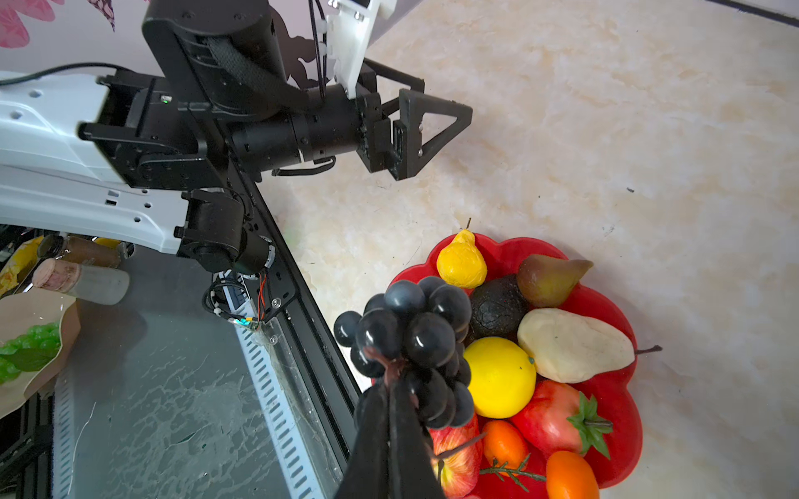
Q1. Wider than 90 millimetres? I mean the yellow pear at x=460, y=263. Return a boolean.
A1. False

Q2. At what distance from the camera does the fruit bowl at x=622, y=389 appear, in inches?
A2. ~9.7 inches.

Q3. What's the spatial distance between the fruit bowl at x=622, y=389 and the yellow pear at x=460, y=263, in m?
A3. ~0.173 metres.

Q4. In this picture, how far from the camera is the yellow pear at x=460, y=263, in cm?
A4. ~30.4 centimetres.

